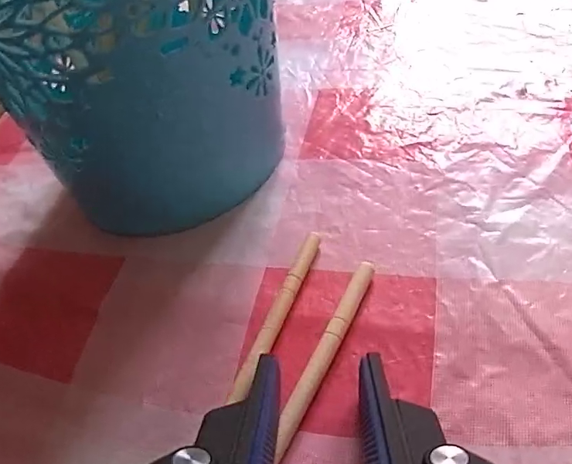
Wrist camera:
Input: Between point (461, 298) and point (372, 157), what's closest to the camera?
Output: Point (461, 298)
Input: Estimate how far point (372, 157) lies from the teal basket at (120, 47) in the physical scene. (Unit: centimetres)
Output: Around 10.6 centimetres
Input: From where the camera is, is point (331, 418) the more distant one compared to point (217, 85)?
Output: No
